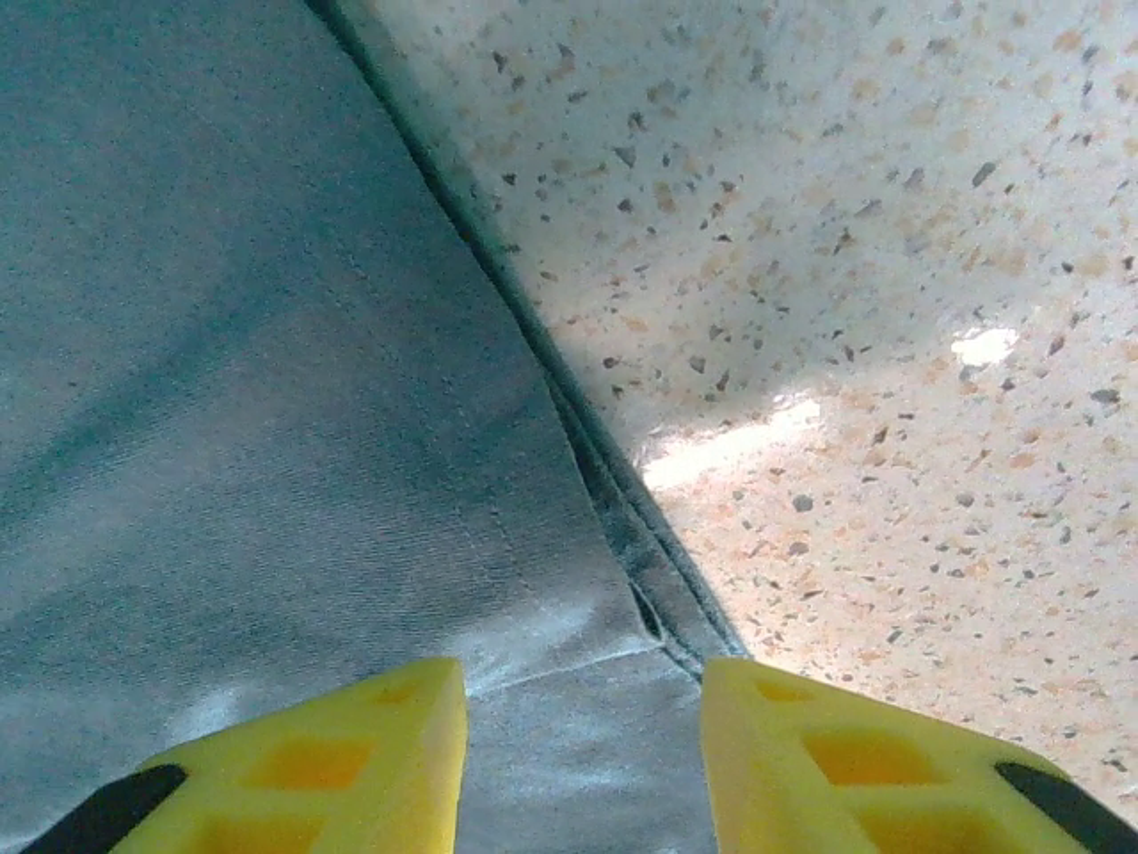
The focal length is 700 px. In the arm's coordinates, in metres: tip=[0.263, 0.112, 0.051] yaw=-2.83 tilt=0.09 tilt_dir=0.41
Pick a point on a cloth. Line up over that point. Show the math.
Cloth: pixel (297, 467)
Where the gripper would land: (599, 531)
Error right in the image ≈ -0.055 m
Error up in the image ≈ 0.011 m
Image right, in the arm's axes = (cos(yaw), sin(yaw)) = (cos(-2.83), sin(-2.83)) = (-0.952, -0.307)
Image up, in the arm's axes = (-sin(yaw), cos(yaw)) = (0.307, -0.952)
Move = error right × image right + error up × image up = -0.055 × (-0.952, -0.307) + 0.011 × (0.307, -0.952) = (0.056, 0.006) m
New position = tip + move = (0.263, 0.112) + (0.056, 0.006) = (0.319, 0.118) m
Length of the move = √(0.056² + 0.006²) = 0.056 m
Lined up to begin with (within 0.02 m)? 0.056 ≥ 0.02, so no
